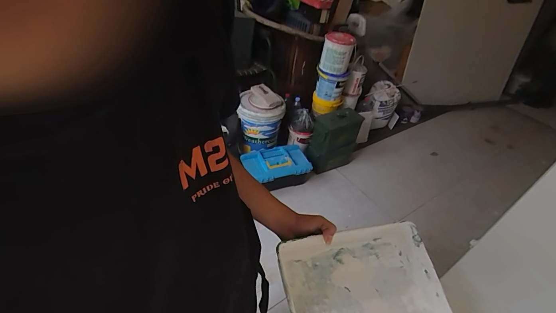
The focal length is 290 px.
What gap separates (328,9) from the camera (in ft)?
5.895

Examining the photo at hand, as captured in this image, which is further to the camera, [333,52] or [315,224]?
[333,52]

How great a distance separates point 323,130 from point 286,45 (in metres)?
0.739

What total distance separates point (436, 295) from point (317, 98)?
1568mm

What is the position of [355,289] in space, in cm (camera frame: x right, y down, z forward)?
(14.3, 24.4, 53.6)

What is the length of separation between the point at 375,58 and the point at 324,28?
28.95 inches

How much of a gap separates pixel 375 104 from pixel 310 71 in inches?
26.62

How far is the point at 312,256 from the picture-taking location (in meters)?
0.563

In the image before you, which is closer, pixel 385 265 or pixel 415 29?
pixel 385 265

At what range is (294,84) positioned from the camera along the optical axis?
209.4cm

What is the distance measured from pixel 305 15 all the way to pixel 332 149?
0.879m

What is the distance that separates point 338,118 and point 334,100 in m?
0.151

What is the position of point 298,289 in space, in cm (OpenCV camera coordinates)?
(3.6, 23.9, 52.2)

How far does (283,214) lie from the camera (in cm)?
53.8

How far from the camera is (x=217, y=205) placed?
27.5cm

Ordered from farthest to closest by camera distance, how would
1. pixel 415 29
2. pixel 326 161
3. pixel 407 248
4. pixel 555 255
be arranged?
1. pixel 415 29
2. pixel 326 161
3. pixel 555 255
4. pixel 407 248

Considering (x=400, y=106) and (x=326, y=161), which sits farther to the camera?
(x=400, y=106)

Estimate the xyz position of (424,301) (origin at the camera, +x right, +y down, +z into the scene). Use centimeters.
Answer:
(27.0, 26.6, 53.4)

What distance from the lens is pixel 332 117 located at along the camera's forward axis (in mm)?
1795

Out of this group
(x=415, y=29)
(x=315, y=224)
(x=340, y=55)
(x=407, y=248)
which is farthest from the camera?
(x=415, y=29)

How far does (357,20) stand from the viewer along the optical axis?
2.088 meters

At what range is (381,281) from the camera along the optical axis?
55.4 cm

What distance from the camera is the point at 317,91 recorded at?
6.299 feet
